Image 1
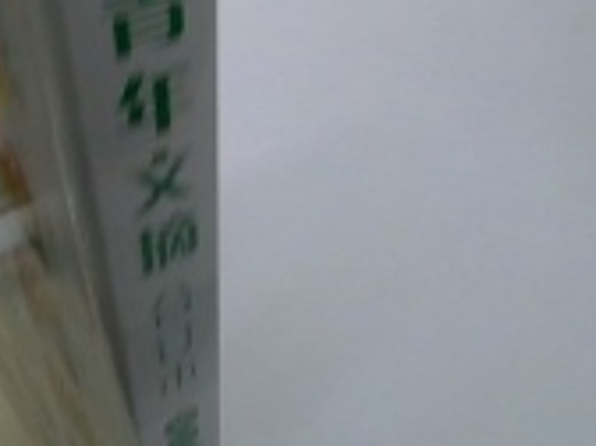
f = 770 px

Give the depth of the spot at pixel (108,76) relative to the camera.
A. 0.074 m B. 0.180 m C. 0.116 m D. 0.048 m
A.
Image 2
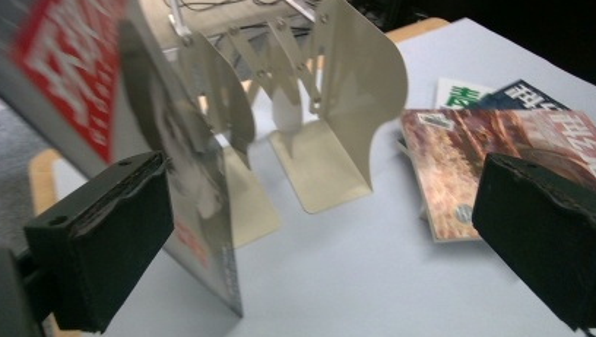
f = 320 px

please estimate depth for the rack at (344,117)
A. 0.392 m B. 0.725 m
A.
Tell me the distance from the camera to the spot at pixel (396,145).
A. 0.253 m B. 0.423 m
B.
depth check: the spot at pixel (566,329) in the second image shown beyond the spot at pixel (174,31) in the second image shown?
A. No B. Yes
A.
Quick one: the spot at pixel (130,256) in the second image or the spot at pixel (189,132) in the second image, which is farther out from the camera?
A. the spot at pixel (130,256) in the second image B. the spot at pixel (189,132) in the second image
B.
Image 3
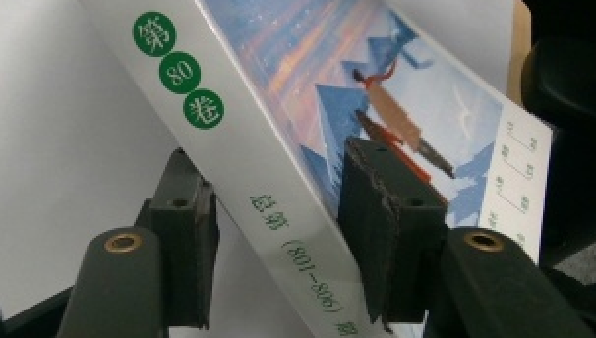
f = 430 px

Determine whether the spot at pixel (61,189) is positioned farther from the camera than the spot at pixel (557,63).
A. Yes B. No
B.
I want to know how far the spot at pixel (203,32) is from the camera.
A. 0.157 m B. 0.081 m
B.
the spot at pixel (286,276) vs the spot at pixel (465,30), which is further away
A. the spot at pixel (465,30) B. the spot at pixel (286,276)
A.
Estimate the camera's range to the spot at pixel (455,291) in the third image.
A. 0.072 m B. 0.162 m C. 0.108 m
A.
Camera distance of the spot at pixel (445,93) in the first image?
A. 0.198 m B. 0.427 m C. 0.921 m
B.
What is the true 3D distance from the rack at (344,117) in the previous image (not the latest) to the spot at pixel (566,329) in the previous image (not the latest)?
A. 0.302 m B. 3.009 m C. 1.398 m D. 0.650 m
A.
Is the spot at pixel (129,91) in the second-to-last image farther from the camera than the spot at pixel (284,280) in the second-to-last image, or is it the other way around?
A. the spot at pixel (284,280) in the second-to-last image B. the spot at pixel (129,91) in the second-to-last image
A.
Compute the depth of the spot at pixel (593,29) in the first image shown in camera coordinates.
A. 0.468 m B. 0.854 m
A.
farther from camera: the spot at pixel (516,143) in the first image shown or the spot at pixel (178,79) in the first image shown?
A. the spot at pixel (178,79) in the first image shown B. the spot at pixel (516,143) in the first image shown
B.
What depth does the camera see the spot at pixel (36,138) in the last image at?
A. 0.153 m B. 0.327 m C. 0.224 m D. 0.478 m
A.
